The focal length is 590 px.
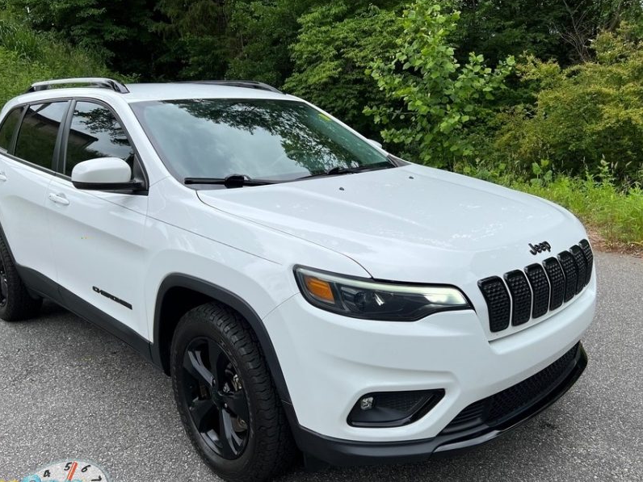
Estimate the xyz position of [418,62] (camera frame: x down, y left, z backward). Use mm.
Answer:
(-2233, -1214, -7376)

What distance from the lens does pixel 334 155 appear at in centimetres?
343

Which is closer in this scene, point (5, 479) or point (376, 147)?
point (5, 479)

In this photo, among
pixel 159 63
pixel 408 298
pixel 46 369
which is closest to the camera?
pixel 408 298

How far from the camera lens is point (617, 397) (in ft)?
10.6

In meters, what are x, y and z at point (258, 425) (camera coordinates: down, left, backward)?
(0.71, 0.24, -2.25)

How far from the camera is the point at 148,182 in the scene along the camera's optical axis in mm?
2813

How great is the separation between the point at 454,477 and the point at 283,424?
2.86ft

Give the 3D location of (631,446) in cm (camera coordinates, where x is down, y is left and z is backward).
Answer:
(97, -146, -280)

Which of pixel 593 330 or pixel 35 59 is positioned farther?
pixel 35 59

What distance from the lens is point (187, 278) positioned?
2484 mm

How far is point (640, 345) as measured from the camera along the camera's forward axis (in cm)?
386

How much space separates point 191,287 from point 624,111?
838 centimetres

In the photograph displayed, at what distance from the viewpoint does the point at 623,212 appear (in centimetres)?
626

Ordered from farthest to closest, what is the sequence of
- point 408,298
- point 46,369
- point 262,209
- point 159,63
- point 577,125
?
point 159,63
point 577,125
point 46,369
point 262,209
point 408,298

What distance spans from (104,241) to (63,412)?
969 mm

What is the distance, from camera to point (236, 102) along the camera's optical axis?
353 cm

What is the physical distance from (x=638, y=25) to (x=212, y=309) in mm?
14434

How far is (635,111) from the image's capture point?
877cm

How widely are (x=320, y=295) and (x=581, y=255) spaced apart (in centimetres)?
134

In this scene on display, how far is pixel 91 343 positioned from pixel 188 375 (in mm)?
1687

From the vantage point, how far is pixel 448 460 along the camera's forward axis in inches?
107

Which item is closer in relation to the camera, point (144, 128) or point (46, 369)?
point (144, 128)
